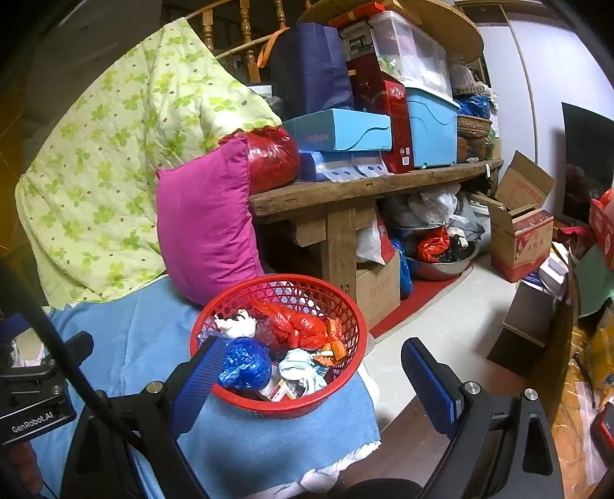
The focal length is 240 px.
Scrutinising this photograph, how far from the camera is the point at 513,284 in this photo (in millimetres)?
1025

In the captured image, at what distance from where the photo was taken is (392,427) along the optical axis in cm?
41.1

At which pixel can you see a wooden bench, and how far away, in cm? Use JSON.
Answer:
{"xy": [365, 191], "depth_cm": 57.3}

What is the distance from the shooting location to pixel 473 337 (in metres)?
0.816

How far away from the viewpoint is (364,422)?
0.334 meters

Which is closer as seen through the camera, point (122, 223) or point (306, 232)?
point (306, 232)

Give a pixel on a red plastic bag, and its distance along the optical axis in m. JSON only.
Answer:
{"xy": [296, 326], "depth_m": 0.311}

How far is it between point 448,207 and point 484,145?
2.352 feet

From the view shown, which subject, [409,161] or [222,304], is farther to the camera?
[409,161]

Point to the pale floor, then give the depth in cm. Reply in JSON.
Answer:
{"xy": [441, 319], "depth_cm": 96.3}

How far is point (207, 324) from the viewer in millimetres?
313

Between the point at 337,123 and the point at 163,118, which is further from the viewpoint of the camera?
the point at 163,118

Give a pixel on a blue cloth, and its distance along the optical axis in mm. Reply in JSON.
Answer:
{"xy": [134, 346], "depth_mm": 440}

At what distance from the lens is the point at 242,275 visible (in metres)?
0.431

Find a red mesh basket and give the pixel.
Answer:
[276, 409]

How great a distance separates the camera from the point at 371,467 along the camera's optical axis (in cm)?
34.2

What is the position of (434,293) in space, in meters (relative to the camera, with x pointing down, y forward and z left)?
(0.116, 1.095, -0.636)

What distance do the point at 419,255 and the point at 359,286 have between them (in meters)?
0.467

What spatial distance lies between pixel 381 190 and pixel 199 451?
70.8cm

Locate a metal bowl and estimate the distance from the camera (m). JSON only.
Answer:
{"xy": [441, 268], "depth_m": 1.090}

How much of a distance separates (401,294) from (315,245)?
0.577 m

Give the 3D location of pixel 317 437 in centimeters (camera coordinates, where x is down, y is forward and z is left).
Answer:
(25.6, 29.7, -1.1)

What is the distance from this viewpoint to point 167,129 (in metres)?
0.603
